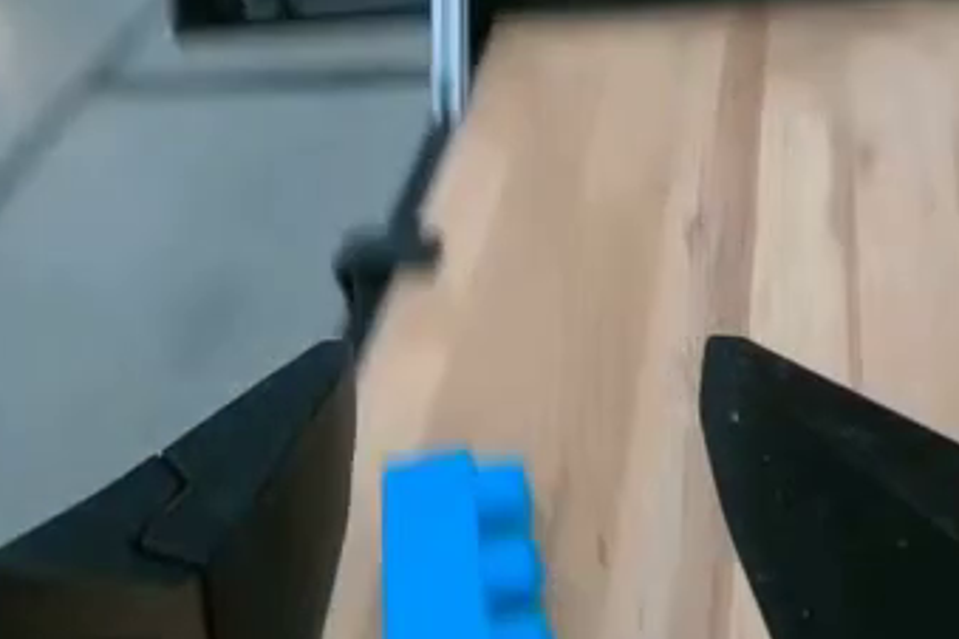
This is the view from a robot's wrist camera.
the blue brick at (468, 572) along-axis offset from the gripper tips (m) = 0.169
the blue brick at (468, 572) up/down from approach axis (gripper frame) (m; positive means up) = -0.180
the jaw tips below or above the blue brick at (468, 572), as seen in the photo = above
